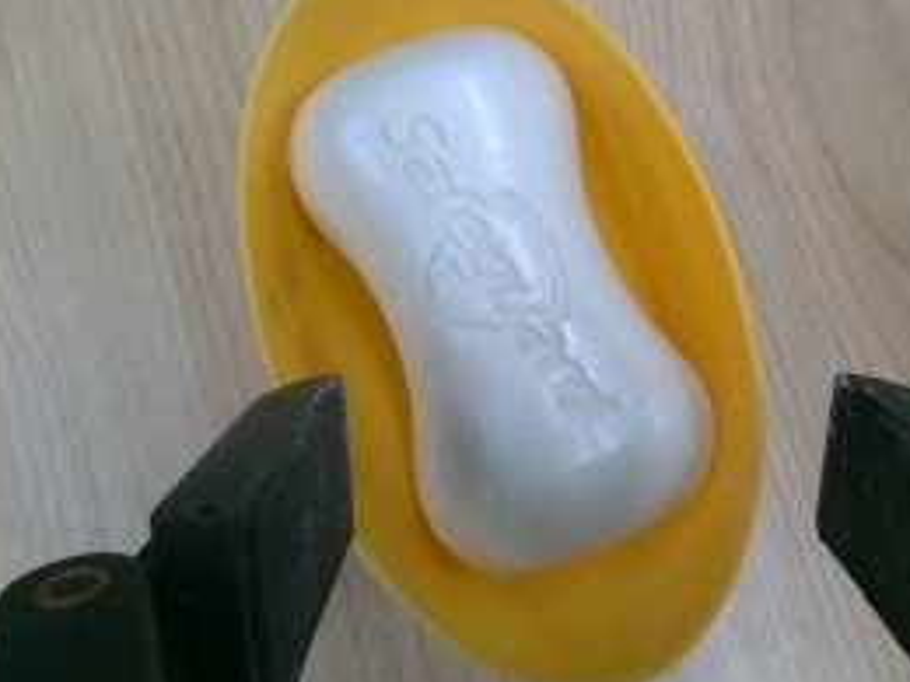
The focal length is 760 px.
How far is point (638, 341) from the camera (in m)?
0.12
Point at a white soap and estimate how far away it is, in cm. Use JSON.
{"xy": [558, 393], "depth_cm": 11.6}
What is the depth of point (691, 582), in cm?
12.4
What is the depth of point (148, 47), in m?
0.18
